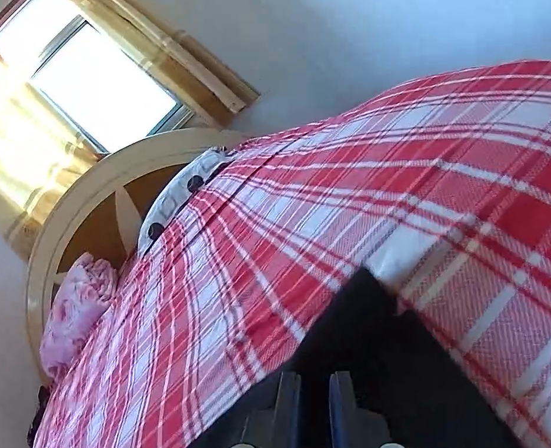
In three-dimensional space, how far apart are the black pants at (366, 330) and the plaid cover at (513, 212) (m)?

It comes to 0.117 m.

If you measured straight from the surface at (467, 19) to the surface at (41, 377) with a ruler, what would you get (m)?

It's about 2.793 m.

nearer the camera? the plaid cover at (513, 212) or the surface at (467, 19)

The plaid cover at (513, 212) is nearer.

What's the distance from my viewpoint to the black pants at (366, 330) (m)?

I'd estimate 0.199 m.

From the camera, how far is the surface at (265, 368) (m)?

Looks like 0.242 m.

